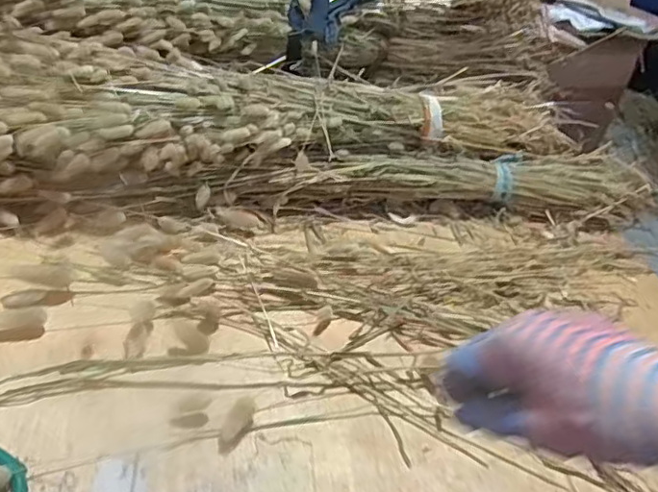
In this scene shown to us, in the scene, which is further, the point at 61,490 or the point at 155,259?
the point at 155,259

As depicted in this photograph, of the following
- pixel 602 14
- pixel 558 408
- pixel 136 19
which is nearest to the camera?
pixel 558 408

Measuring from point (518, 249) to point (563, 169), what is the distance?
14.6 centimetres

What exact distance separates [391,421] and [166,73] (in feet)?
1.394

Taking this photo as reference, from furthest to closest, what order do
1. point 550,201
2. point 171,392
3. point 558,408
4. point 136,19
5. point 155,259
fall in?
point 550,201, point 136,19, point 155,259, point 171,392, point 558,408

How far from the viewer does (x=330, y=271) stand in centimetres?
63.0

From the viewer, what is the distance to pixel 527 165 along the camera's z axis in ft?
2.629

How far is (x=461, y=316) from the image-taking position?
616mm

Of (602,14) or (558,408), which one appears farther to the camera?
(602,14)

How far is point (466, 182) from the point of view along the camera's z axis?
0.757 m

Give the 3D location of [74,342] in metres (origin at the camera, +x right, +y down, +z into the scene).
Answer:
(-0.223, 0.083, 0.509)

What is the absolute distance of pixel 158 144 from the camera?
2.003 feet

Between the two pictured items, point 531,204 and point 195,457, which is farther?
point 531,204

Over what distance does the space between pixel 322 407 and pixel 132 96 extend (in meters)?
0.374

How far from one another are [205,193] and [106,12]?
29.6cm

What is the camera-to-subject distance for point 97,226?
621mm

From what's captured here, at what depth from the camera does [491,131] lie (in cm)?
78.4

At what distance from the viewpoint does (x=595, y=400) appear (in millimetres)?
333

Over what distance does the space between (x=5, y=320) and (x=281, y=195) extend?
0.323 meters

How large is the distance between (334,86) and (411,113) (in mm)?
99

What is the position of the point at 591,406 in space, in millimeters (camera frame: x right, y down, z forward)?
(122, 73, 332)

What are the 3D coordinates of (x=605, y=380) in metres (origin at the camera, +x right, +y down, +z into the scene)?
(0.132, 0.061, 0.337)

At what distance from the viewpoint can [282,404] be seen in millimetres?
517
